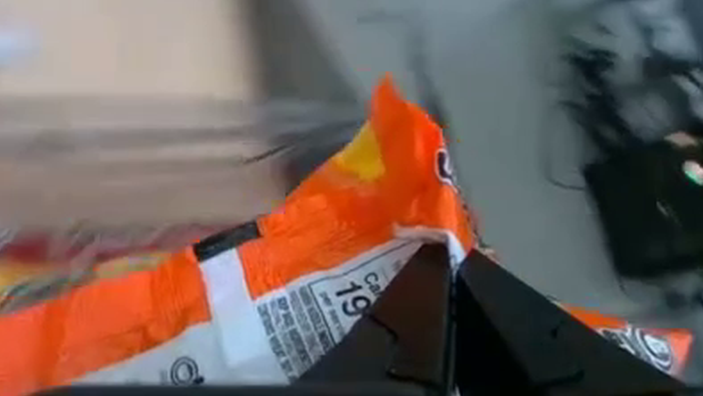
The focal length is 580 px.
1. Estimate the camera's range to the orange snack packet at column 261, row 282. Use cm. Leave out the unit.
13.0
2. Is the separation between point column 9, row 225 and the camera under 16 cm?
No
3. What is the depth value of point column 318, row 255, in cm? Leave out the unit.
12.9
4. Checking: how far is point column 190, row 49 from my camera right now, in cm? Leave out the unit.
27.1
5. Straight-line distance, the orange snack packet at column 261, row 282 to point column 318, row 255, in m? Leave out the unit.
0.014
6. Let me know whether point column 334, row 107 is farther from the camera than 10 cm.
Yes
